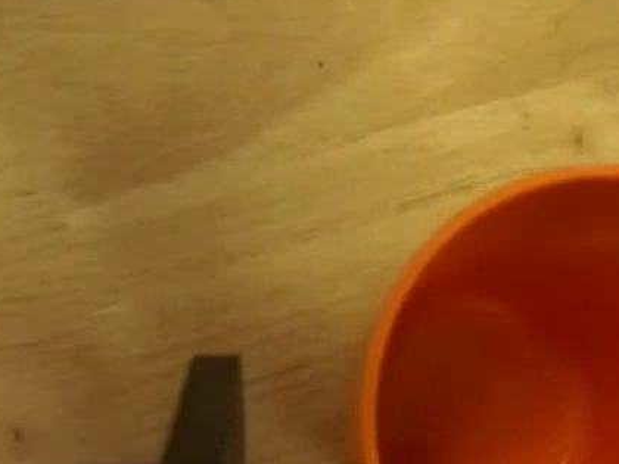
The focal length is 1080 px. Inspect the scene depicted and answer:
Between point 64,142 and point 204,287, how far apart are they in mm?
43

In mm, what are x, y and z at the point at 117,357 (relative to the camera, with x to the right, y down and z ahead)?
(-41, 27, 229)

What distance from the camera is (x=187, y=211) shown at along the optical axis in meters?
0.236

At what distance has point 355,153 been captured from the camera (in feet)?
0.796

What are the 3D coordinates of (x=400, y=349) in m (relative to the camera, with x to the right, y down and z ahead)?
(0.019, 0.025, 0.231)

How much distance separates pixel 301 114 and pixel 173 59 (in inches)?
1.20

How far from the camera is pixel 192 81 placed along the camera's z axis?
0.241 metres

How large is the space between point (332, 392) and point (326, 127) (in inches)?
2.32

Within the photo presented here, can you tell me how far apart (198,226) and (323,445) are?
5.5cm

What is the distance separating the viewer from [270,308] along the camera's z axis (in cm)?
23.5

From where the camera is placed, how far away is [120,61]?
239 mm

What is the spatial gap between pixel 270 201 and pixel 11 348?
0.207 feet

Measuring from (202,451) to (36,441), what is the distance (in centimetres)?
10.9

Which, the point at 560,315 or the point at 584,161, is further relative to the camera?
the point at 584,161

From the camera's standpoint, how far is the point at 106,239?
0.233 m

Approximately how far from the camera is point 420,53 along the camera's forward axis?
0.814 ft

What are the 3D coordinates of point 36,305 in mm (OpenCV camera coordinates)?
(-58, 16, 229)

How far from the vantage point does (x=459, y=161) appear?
24.5 cm

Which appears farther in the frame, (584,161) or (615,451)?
(584,161)

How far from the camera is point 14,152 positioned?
0.233 m
